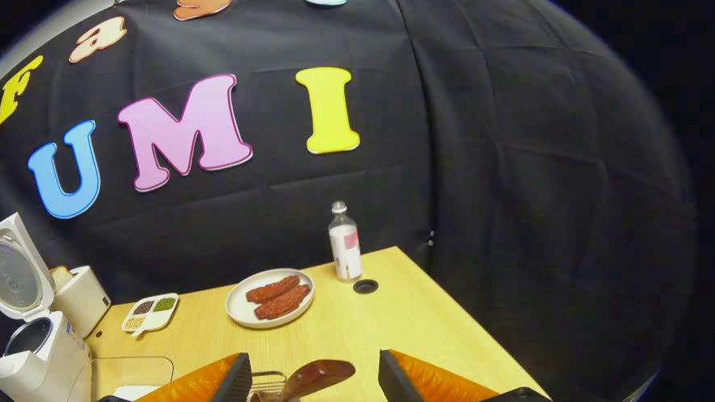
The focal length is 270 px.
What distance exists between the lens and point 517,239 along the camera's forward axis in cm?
64.8

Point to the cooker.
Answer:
[38,365]

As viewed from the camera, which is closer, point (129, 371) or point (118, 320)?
point (129, 371)

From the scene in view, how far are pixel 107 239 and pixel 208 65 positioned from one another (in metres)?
0.67

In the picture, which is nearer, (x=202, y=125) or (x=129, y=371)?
(x=129, y=371)

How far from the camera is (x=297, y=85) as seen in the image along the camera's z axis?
2.254 feet

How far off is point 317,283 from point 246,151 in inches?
17.19

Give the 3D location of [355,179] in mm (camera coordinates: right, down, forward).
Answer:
(-3, -77, 798)

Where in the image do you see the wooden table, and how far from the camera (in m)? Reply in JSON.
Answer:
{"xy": [407, 309], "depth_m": 0.434}

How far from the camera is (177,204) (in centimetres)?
59.6

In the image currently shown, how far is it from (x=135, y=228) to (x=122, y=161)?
234 millimetres

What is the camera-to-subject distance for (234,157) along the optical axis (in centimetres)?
64.2

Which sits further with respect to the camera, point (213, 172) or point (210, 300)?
point (213, 172)

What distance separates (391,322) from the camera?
0.40 meters

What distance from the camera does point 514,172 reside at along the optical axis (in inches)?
24.96

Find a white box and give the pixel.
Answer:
(82,296)

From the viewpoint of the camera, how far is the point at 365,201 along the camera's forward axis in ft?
2.71

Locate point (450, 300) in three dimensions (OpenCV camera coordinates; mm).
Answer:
(182, 202, 436)

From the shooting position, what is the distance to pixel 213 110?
59.6 centimetres

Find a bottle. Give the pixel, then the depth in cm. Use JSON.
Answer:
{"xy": [345, 242], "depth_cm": 52.8}

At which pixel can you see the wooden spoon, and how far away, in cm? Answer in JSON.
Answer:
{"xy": [315, 375], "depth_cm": 12.9}

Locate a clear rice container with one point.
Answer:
[135,373]

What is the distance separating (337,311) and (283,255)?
0.35 metres
